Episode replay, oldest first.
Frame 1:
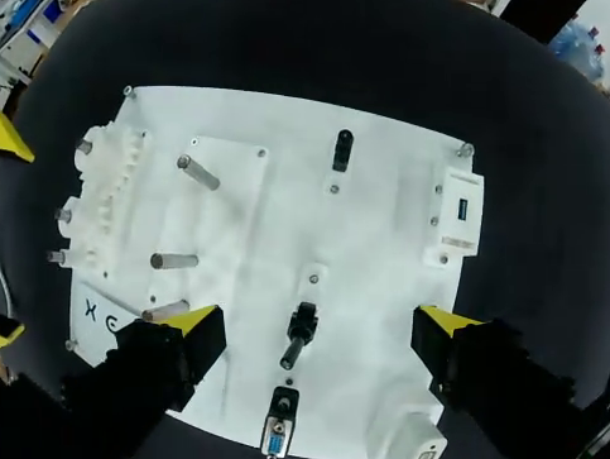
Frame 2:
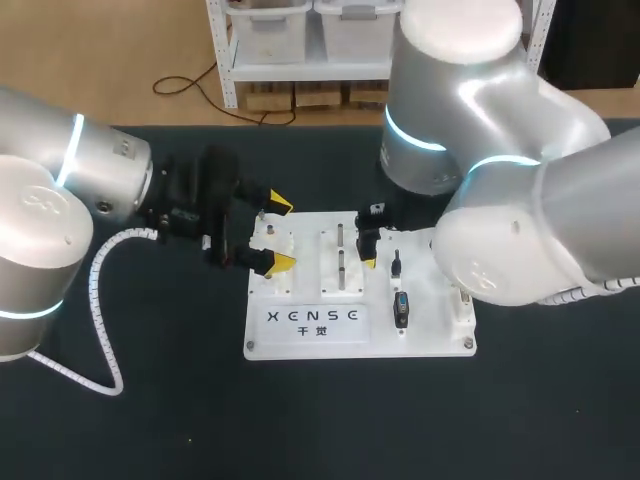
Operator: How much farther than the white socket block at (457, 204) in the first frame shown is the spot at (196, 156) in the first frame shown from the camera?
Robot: 1.3 inches
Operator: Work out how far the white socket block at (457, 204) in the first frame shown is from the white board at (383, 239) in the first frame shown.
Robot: 1.9 inches
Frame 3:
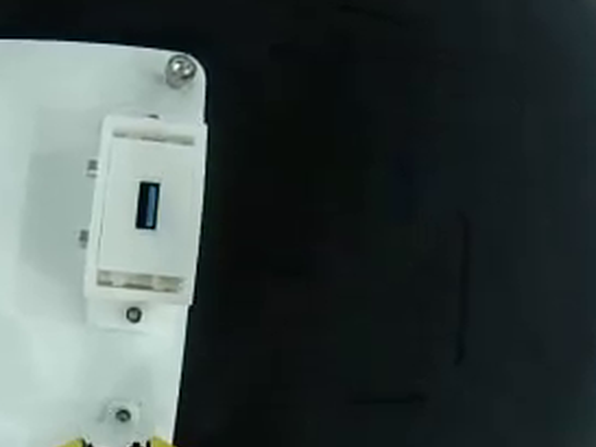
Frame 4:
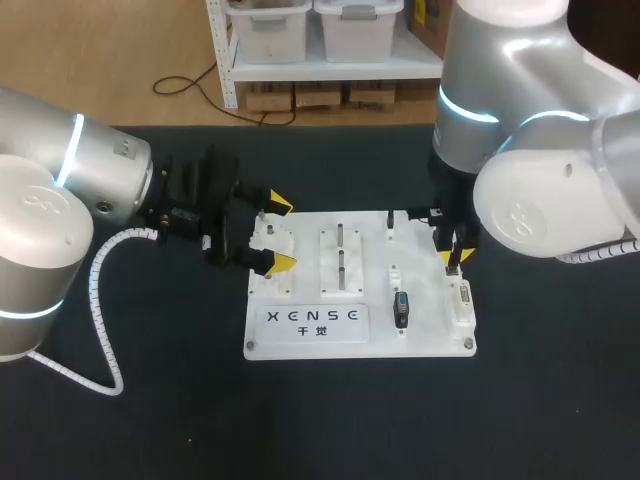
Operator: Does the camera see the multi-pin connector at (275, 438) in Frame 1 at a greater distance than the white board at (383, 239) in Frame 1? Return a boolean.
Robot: False
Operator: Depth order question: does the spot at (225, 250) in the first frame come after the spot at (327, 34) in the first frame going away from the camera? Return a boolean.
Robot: False
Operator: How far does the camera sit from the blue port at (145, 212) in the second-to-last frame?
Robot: 4.3 inches
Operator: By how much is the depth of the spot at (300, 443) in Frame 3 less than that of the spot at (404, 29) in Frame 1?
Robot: 1.0 inches
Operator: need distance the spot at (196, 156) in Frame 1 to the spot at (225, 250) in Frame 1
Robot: 2.6 inches
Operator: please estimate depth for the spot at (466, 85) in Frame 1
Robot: 6.5 inches
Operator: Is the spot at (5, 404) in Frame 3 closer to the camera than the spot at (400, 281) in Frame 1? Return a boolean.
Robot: True
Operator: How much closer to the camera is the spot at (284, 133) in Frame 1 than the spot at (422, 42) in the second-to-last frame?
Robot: 1.0 inches
